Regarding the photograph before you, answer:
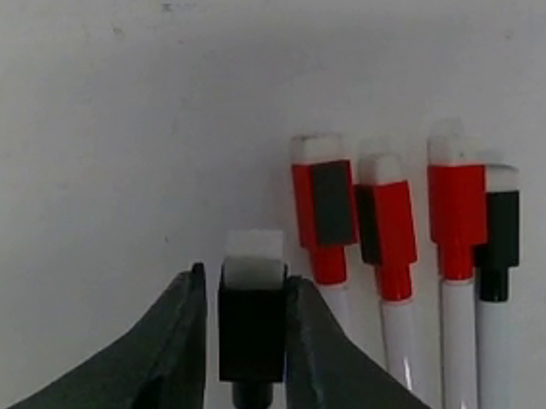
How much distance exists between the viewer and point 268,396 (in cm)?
15.5

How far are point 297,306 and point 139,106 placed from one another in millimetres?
85

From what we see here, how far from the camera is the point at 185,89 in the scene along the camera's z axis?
7.63 inches

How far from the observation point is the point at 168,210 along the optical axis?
7.65 inches

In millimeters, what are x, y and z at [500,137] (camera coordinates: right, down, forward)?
(69, -20, 228)

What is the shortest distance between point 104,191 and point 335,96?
0.068 meters

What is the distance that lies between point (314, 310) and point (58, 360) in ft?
0.299

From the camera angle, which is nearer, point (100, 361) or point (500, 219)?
point (100, 361)

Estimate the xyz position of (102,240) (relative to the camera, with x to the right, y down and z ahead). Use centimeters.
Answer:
(-4.3, 0.9, 18.9)

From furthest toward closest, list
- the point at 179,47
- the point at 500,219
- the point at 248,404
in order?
the point at 500,219
the point at 179,47
the point at 248,404

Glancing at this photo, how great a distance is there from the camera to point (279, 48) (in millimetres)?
202

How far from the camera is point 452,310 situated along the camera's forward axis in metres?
0.222

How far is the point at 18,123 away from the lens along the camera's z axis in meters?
0.180

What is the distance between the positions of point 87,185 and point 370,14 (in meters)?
0.091

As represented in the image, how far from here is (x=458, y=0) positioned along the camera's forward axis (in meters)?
0.220

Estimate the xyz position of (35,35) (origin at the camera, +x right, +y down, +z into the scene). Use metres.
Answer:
(-0.057, -0.041, 0.180)

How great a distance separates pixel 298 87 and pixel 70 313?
8.4cm

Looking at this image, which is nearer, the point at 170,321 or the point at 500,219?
the point at 170,321

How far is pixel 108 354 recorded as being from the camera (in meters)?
0.100

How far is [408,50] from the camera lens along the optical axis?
0.215 metres

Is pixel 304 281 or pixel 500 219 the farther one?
pixel 500 219

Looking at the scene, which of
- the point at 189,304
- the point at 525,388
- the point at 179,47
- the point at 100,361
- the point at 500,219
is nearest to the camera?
the point at 100,361

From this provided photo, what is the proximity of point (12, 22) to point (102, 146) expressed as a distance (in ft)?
0.119
